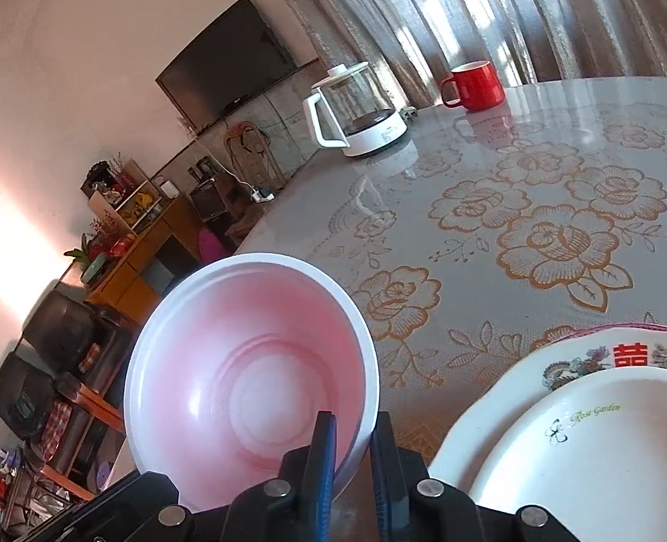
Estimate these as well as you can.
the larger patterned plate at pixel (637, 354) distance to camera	11.5cm
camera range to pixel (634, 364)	11.5cm
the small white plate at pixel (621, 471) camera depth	9.7cm
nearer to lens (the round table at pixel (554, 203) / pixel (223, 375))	pixel (223, 375)
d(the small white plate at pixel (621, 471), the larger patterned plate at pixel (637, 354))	5.9cm
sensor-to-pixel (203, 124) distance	224.3cm
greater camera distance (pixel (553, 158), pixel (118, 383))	pixel (118, 383)
